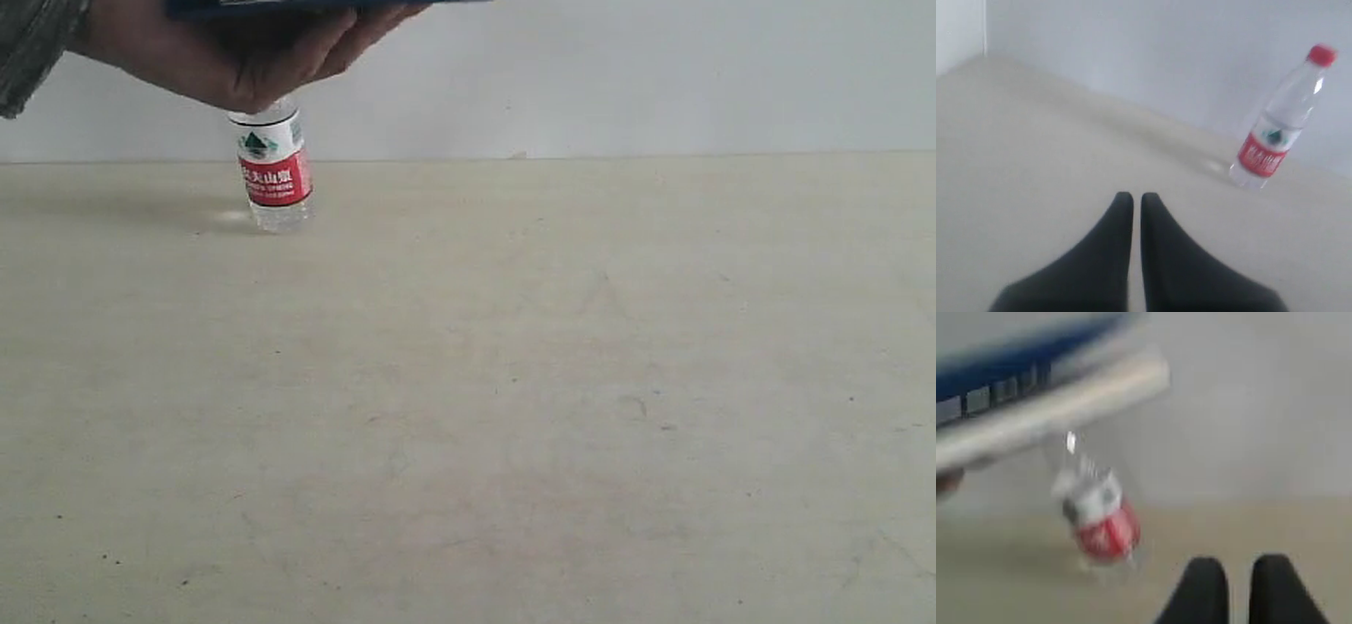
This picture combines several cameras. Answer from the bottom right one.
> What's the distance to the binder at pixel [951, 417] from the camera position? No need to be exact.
roughly 26 cm
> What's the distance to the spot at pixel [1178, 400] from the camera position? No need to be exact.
roughly 80 cm
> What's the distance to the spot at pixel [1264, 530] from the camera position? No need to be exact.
roughly 80 cm
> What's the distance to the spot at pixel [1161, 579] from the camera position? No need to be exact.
roughly 79 cm
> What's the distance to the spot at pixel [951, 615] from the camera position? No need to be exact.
roughly 88 cm
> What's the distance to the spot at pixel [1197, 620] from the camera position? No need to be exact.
roughly 9 cm
